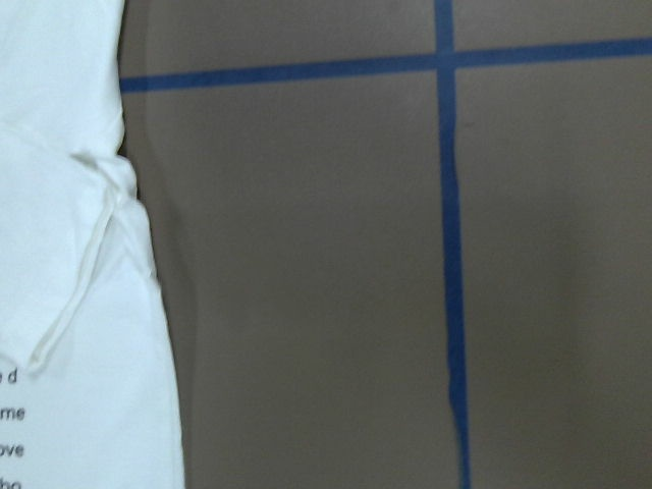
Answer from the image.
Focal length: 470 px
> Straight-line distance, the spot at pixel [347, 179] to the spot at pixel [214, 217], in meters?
0.082 meters
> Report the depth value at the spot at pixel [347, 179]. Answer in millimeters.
271 millimeters
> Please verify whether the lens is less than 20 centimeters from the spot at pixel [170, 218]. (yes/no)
no
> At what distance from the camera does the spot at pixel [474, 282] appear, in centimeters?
26.1 centimeters
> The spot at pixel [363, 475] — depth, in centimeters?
26.3 centimeters
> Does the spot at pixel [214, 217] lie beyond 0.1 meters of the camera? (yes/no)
yes
